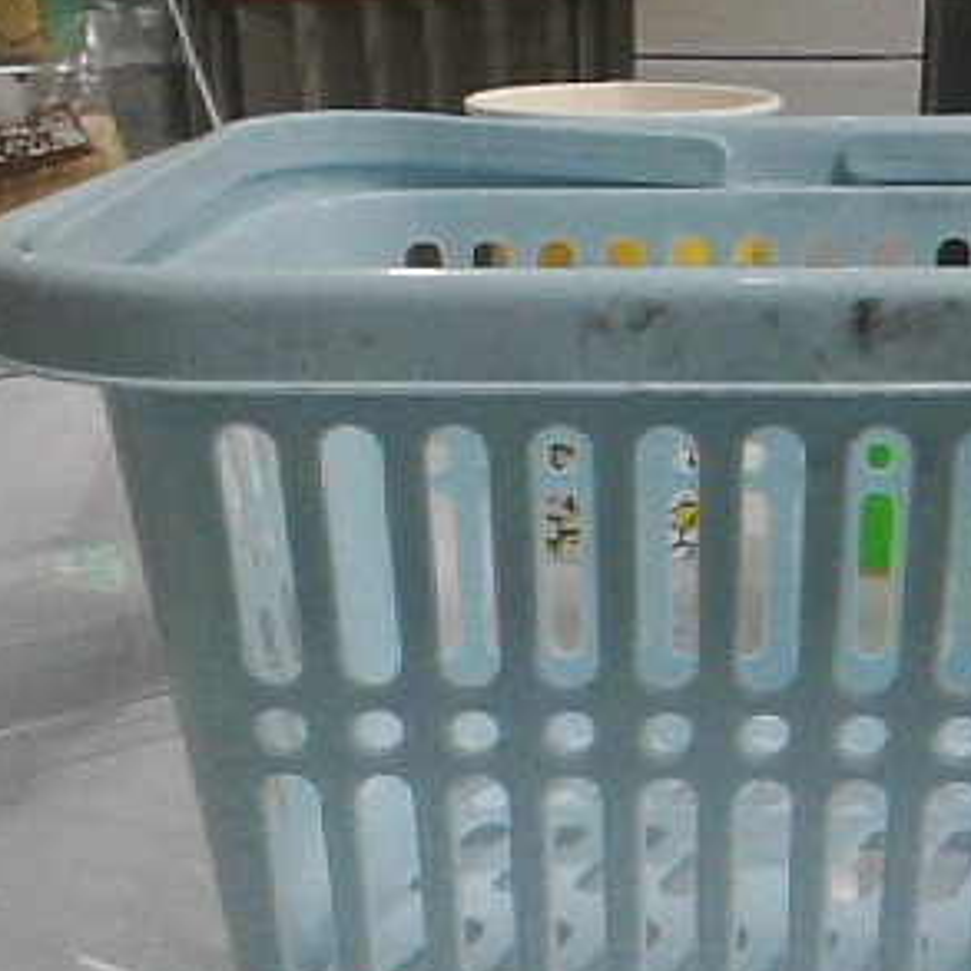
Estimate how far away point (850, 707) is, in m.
0.314
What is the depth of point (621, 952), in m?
0.344
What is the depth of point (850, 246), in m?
0.465
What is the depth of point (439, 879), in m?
0.337
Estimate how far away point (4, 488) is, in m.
0.748
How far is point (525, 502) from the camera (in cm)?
29.7
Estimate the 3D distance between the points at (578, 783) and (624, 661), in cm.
2.8
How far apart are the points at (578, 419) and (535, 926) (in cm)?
11.1
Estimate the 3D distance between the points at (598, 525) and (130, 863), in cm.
21.5
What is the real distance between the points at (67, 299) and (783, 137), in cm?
25.4
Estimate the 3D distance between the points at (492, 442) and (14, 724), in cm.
29.8
